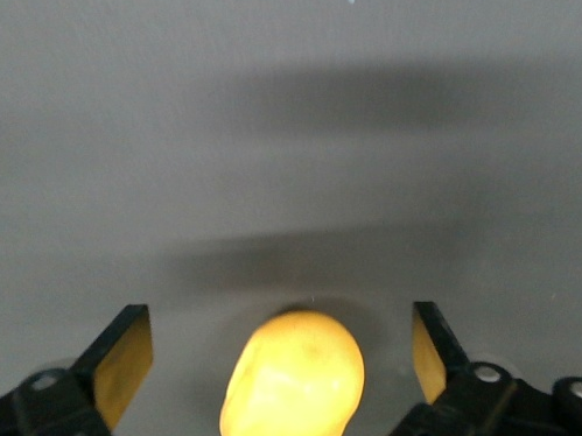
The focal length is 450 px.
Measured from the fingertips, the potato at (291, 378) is 2.2 inches away.
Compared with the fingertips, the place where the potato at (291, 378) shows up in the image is lower.
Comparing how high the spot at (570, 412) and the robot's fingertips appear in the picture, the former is lower.
